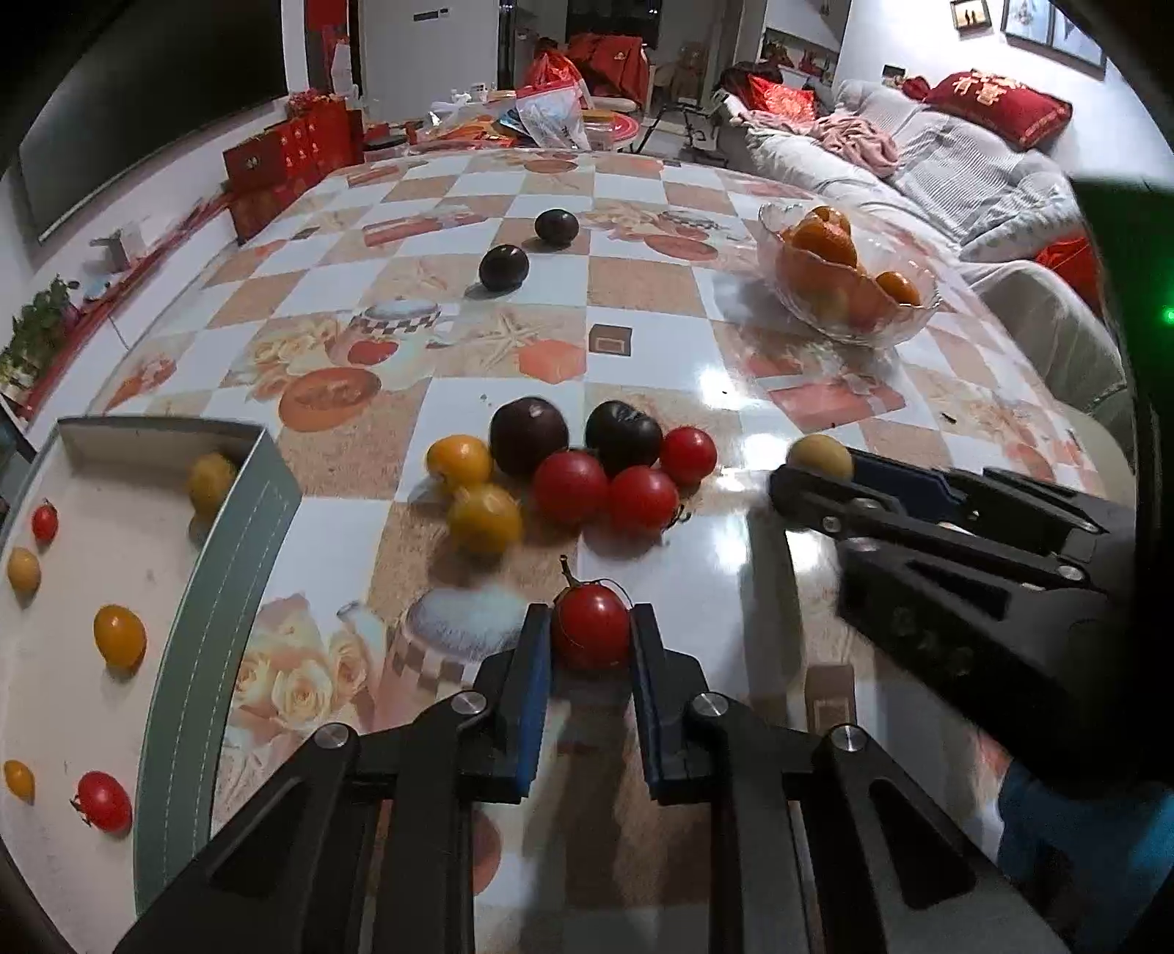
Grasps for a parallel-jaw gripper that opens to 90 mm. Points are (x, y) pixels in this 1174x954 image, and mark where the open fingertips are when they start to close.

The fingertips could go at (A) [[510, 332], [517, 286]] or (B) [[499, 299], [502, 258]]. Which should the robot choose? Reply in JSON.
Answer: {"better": "B", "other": "misses"}

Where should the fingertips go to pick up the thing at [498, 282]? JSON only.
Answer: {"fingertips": [[465, 269], [546, 287]]}

